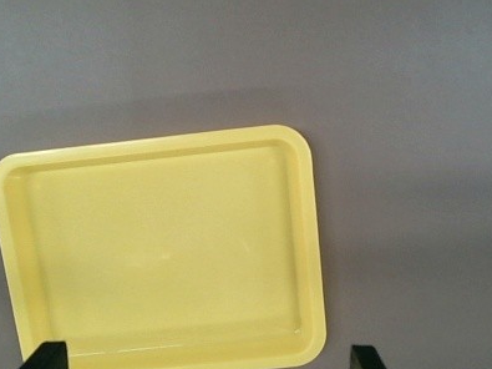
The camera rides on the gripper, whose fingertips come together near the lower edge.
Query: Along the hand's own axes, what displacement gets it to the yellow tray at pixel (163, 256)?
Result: 77 mm to the left, 67 mm down, 365 mm forward
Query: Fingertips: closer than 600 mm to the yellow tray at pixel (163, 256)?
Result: yes
